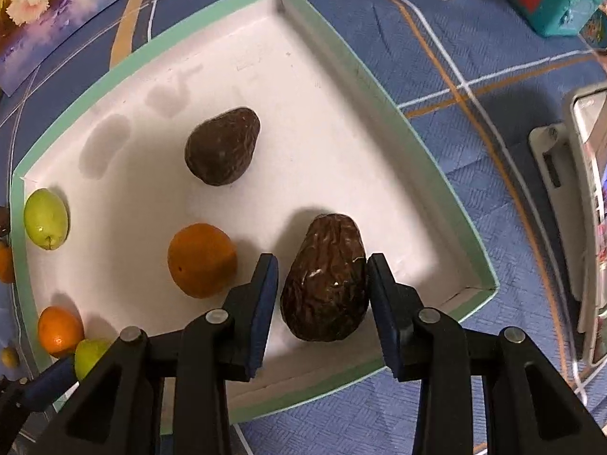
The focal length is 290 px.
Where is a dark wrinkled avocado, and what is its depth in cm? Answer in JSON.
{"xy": [325, 295], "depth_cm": 9.8}
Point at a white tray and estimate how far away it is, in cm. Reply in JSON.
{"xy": [338, 146], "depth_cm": 15.0}
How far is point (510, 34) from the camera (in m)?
0.164
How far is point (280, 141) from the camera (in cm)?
15.5
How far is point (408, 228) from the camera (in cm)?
13.5
